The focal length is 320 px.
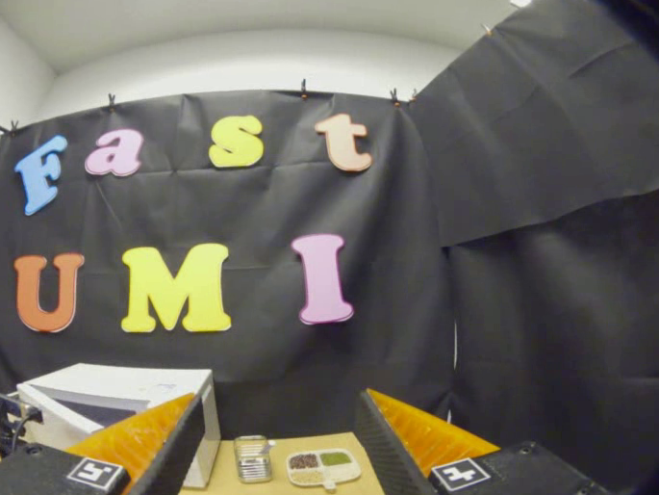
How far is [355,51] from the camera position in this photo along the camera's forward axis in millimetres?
1251

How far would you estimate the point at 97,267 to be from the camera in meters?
0.700

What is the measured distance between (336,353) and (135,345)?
57.4 cm

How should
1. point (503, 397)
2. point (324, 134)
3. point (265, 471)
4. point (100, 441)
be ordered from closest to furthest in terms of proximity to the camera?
point (100, 441) → point (265, 471) → point (503, 397) → point (324, 134)

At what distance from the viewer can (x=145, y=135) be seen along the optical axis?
2.707ft

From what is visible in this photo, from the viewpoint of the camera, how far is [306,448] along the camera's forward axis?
1.946 ft

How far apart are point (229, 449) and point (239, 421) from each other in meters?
0.135

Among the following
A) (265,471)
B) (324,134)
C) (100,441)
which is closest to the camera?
(100,441)

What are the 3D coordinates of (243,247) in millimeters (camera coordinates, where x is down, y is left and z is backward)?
(-3, 232, -807)

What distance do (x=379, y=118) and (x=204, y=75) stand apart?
753mm

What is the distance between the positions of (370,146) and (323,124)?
17.3cm

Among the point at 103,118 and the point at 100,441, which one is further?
the point at 103,118

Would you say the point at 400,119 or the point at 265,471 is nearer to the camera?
the point at 265,471

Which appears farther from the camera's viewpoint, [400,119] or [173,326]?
[400,119]

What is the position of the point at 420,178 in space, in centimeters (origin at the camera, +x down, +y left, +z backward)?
(-26.1, -31.1, -96.8)

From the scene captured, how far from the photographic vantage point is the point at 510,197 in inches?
26.81

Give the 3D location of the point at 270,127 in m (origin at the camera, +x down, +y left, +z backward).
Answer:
(-0.451, 0.174, -0.920)

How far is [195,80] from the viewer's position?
39.90 inches

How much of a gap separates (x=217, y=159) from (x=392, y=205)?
0.555 metres

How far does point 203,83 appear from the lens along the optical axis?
101.8 cm

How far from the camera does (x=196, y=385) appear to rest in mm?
533

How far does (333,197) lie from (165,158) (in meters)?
0.536

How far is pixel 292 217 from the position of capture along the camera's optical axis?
0.844 m
